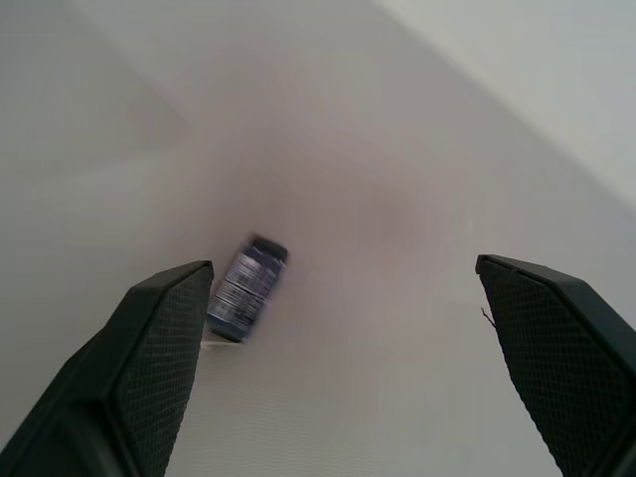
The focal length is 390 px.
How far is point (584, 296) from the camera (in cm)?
6.9
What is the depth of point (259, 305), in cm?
11.1
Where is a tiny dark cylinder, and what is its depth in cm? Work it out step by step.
Position in the image: (246, 289)
Edges: (220, 335), (272, 240)
Size in the image = √((272 - 220)² + (335 - 240)²) = 108 px
True size ≈ 3.2 cm
Depth = focal length × true size / size in the image = 390 × 3.2 / 108 = 11.6 cm
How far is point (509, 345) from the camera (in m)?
0.09
